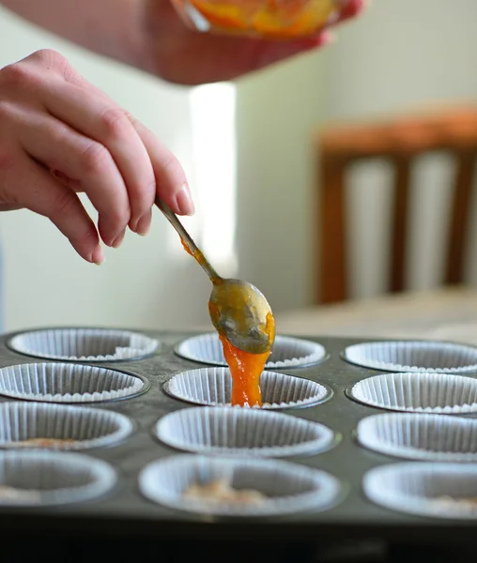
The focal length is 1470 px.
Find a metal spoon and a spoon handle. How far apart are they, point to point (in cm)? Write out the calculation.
Metal spoon: pixel (231, 300), depth ≈ 63.3 cm
Spoon handle: pixel (187, 239), depth ≈ 61.5 cm
Gap across the image ≈ 3.2 cm
Depth gap = 63.3 - 61.5 = 1.8 cm
Total distance = √(gap across the image² + depth gap²) = √(3.2² + 1.8²) = 3.7 cm
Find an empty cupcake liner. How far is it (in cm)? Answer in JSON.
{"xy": [237, 485], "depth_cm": 53.0}
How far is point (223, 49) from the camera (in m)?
0.80
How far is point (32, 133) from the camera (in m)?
0.59
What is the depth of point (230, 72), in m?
0.81
